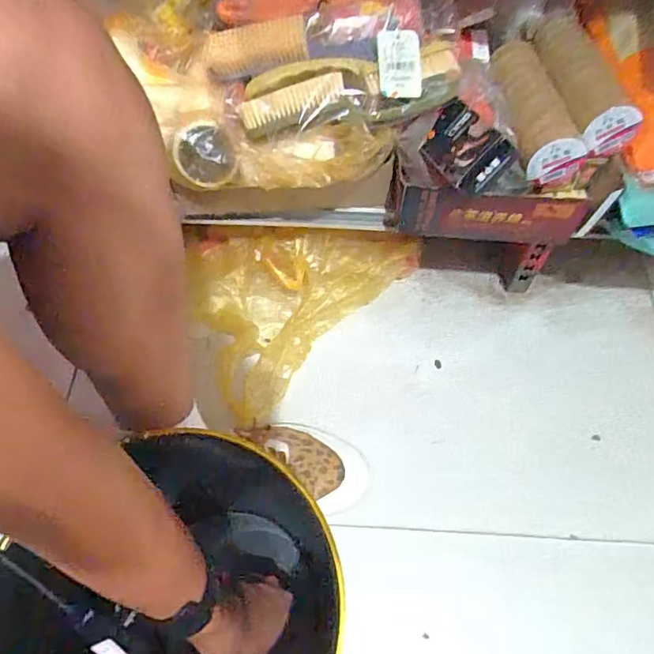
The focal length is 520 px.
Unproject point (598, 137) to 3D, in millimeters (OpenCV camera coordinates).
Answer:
(278, -195, 531)

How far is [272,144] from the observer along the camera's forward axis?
503 mm

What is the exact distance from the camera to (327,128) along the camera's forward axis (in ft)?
1.649

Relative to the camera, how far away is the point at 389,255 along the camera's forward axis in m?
0.698

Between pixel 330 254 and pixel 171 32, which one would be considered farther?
pixel 330 254

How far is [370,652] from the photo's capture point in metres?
0.548

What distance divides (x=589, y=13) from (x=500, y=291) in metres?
0.349

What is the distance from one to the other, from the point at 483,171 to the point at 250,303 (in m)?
0.374

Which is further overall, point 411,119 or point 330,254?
point 330,254

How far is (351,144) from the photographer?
0.499m

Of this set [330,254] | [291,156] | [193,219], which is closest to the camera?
[291,156]

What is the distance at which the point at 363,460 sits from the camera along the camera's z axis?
625mm

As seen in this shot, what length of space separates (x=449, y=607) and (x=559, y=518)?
164 millimetres

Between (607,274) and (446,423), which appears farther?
(607,274)

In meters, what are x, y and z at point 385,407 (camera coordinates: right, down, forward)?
(0.075, 0.105, 0.673)

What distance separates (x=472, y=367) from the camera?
0.696 metres

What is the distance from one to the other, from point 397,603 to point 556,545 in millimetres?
192

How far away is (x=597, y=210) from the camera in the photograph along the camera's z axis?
21.58 inches

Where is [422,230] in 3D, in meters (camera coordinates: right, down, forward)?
(0.108, -0.110, 0.588)

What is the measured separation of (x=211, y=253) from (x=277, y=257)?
0.095 metres

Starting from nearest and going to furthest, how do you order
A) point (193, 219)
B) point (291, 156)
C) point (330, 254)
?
1. point (291, 156)
2. point (193, 219)
3. point (330, 254)

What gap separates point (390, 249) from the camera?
70.1cm

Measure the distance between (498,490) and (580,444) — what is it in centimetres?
12.4
